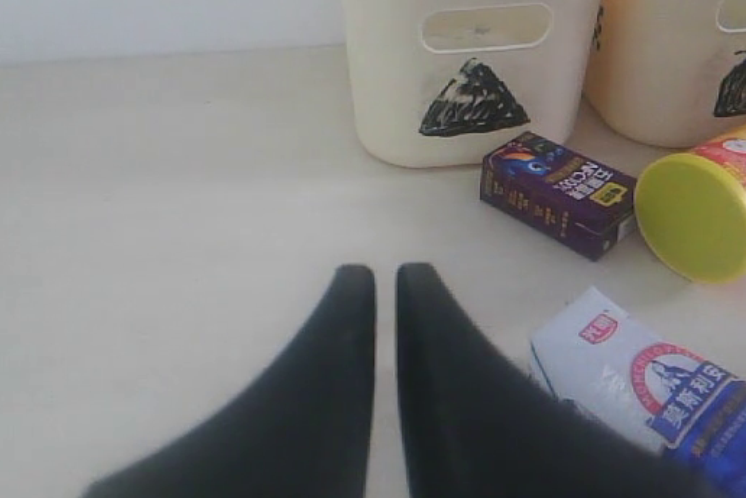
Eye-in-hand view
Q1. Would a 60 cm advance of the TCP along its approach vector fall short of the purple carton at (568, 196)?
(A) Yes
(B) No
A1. B

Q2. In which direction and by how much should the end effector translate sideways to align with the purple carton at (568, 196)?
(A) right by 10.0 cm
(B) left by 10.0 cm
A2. A

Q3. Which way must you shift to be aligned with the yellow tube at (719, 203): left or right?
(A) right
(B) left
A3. A

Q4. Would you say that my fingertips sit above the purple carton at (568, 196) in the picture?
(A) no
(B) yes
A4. A

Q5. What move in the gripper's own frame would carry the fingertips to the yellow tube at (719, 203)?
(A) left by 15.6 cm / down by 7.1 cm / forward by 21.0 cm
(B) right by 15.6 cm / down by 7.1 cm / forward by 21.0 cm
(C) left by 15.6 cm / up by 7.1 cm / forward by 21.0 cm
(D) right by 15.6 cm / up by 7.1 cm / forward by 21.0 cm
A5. B

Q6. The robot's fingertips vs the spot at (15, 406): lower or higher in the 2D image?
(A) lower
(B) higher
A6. B

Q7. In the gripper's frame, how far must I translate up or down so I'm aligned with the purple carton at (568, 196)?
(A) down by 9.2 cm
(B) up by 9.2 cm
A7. A

